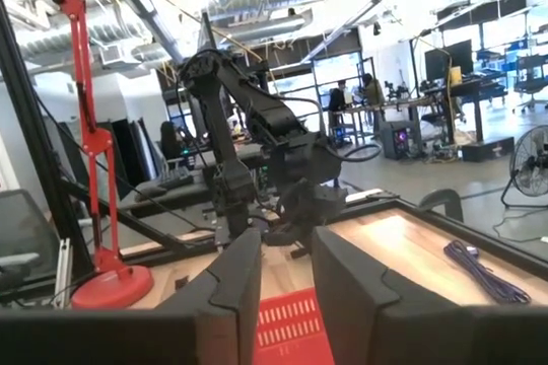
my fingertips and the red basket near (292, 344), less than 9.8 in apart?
no
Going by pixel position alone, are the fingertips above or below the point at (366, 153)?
below
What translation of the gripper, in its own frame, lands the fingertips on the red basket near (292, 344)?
1.3 in right, 10.2 in down, 8.0 in forward
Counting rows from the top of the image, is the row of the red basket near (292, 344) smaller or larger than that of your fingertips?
larger
